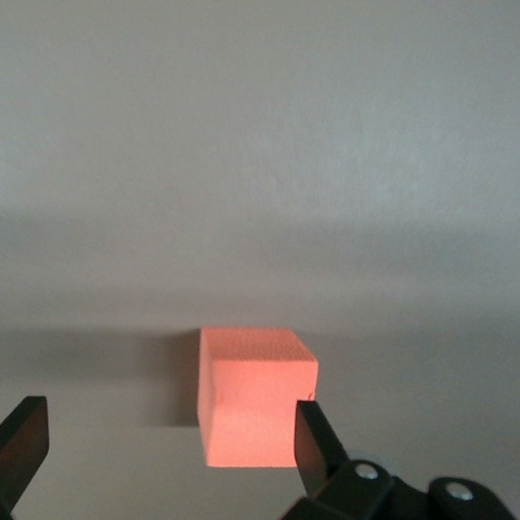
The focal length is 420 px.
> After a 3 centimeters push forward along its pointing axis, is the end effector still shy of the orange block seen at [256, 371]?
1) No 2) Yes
2
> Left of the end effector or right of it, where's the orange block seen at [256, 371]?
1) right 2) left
1
